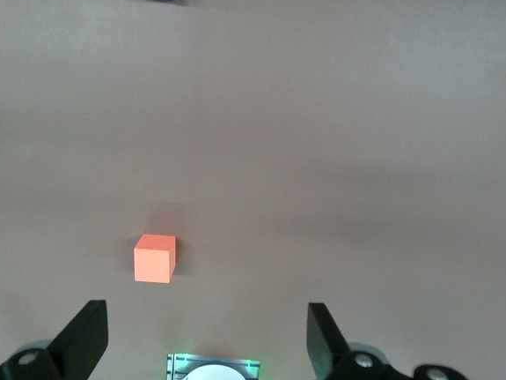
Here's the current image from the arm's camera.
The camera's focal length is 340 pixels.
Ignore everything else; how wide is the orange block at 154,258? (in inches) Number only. 2.9
